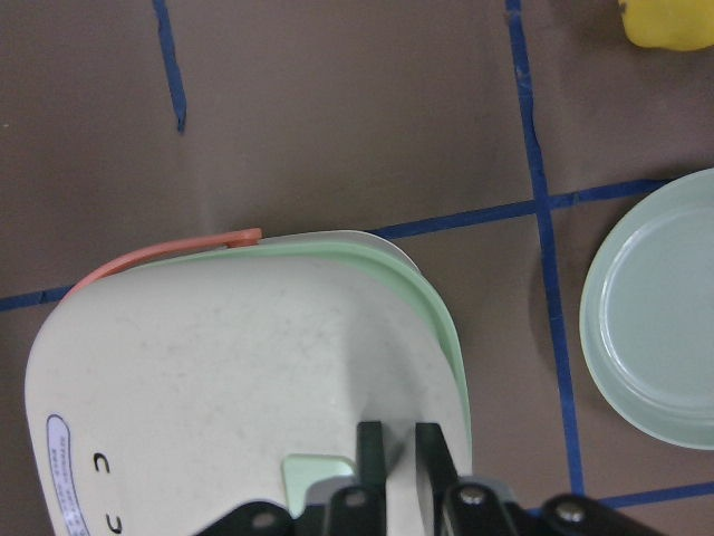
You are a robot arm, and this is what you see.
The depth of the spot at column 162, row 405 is 20 cm.
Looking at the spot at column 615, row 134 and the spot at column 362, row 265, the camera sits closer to the spot at column 362, row 265.
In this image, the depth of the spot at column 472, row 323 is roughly 39 cm.
